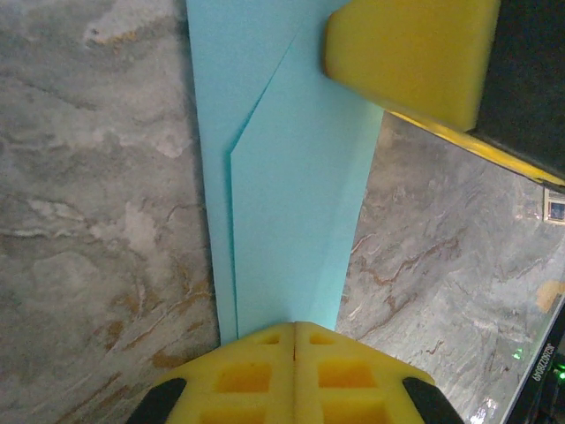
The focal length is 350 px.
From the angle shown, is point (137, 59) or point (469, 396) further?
point (469, 396)

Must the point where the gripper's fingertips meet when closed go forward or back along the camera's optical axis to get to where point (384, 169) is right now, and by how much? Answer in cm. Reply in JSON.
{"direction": "forward", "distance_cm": 2.0}

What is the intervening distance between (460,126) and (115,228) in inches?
2.57

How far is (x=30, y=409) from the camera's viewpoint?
0.058 meters

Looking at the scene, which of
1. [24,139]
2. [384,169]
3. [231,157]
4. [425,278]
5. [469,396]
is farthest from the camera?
[469,396]

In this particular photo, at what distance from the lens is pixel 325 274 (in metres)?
0.099

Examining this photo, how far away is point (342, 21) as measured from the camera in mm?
79

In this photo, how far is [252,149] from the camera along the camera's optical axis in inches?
2.97

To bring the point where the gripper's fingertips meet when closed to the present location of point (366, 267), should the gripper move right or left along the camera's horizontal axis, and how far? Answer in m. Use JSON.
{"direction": "right", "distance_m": 0.025}

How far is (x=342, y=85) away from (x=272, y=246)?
4.2 cm

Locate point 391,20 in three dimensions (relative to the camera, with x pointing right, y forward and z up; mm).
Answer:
(21, 69, 39)

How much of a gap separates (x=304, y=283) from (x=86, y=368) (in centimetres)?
5.2

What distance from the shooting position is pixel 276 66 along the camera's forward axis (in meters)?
0.077

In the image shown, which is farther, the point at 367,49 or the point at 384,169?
the point at 384,169

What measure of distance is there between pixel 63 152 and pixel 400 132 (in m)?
0.096

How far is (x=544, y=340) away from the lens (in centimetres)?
31.4

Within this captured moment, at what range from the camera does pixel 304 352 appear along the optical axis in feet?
0.238

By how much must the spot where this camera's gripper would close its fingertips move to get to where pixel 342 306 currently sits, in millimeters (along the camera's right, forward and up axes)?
(16, 16, 5)

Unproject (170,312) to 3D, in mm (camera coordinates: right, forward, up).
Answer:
(-24, 72, -21)

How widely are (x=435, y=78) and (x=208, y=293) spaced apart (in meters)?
0.064

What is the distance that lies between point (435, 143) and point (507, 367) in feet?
0.680

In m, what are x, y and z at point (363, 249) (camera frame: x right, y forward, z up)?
(0.025, 0.111, -0.012)

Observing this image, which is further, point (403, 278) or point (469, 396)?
point (469, 396)

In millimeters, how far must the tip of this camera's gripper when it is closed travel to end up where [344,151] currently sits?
54

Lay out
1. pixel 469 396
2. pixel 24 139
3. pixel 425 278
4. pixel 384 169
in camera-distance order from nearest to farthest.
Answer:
1. pixel 24 139
2. pixel 384 169
3. pixel 425 278
4. pixel 469 396

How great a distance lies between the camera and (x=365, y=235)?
11.1 centimetres

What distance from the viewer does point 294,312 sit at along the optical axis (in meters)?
0.093
